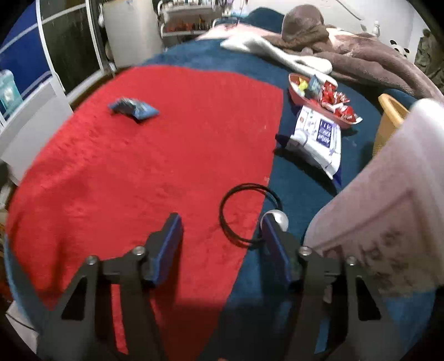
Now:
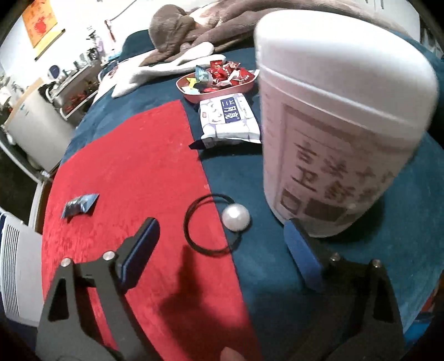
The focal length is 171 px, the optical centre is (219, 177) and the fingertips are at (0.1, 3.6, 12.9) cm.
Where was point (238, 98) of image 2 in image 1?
[335, 129]
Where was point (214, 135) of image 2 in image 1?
[303, 143]
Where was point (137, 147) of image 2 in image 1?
[223, 102]
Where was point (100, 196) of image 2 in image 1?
[160, 115]
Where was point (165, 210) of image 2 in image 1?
[216, 172]
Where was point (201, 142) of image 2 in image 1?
[286, 139]
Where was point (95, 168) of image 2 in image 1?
[171, 89]
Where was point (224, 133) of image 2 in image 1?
[311, 148]
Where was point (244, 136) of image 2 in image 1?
[323, 163]
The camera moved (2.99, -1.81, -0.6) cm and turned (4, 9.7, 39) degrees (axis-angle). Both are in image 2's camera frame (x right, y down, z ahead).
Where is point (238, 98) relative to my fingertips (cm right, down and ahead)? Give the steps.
Match in image 1: (335, 129)
Lens distortion: too large to triangulate
Depth by eye ≈ 23.9 cm
Right of the camera ≈ 2.9 cm
Down from the camera ≈ -12.0 cm
Offset = (right, down, depth) - fingertips = (2.9, -12.0, 23.9) - (0.1, 3.6, 12.9) = (2.8, -15.6, 11.0) cm
If I closed now, would that point be between the fingertips? no
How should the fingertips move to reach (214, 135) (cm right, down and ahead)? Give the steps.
Match in image 1: (303, 143)
Lens distortion: too large to triangulate
Depth by eye ≈ 20.0 cm
Right of the camera = (x - centre x) × depth / focal length = (214 - 219) × 20.0 / 171 = -0.6 cm
Down from the camera = (y - centre y) × depth / focal length = (135 - 177) × 20.0 / 171 = -4.9 cm
Offset = (right, down, depth) - fingertips = (-0.6, -4.9, 20.0) - (0.1, 3.6, 12.9) = (-0.7, -8.5, 7.1) cm
If I closed now, would that point be between the fingertips? no
